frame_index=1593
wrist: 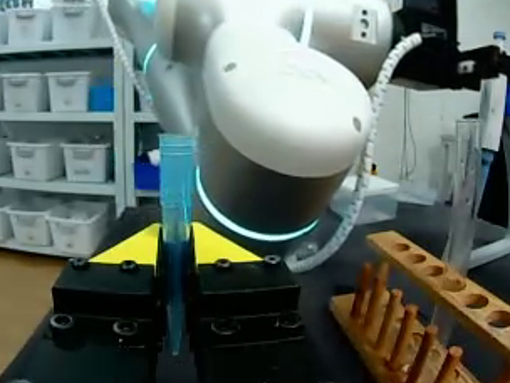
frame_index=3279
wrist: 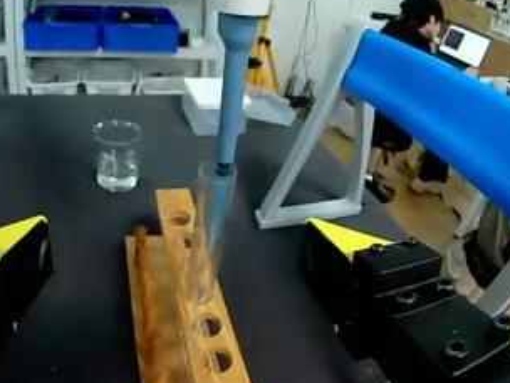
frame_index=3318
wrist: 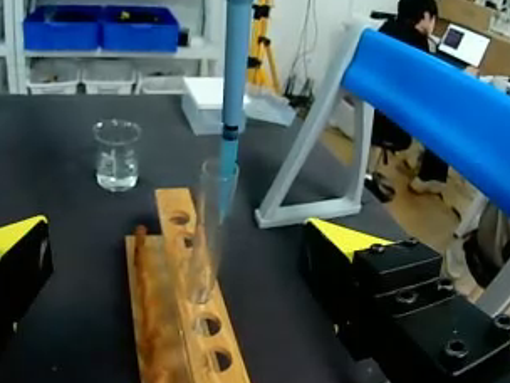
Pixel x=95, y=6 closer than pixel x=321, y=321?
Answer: nope
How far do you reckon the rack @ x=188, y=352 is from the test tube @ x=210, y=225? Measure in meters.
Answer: The distance is about 0.10 m.
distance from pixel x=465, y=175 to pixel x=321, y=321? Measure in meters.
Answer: I get 0.21 m.
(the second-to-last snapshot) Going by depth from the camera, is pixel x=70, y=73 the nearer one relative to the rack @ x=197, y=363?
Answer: nope
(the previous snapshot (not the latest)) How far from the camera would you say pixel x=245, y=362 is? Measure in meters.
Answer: Roughly 0.32 m.
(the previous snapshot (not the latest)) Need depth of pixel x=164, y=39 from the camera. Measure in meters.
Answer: About 1.68 m from the camera.
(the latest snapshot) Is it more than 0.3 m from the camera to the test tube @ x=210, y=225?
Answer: nope
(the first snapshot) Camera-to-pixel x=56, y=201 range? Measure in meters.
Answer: 2.10 m.
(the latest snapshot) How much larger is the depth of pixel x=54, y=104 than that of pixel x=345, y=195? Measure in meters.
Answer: Looks like 0.10 m.
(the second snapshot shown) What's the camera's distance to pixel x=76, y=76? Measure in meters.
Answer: Somewhere near 1.85 m.
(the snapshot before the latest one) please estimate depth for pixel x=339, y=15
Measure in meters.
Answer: Pixel x=339, y=15 sits about 2.59 m away.
